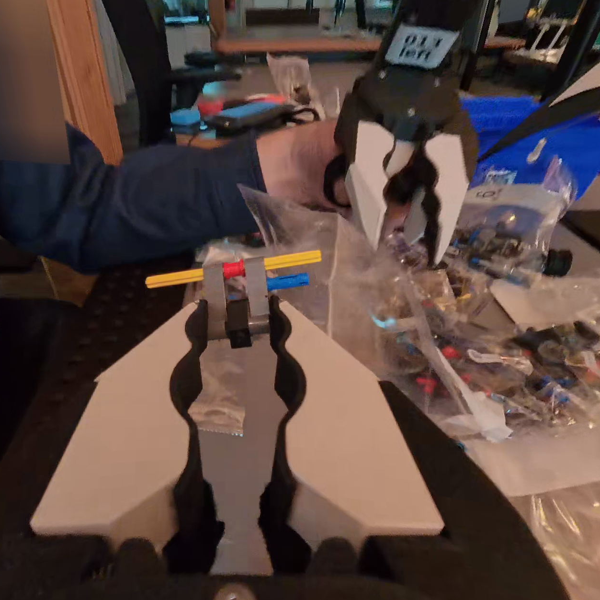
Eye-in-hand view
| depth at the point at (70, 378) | 275mm |
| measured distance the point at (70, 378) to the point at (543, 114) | 574mm |
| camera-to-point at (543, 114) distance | 516mm |
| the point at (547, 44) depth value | 3044mm |
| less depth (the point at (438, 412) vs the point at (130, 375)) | the point at (130, 375) |
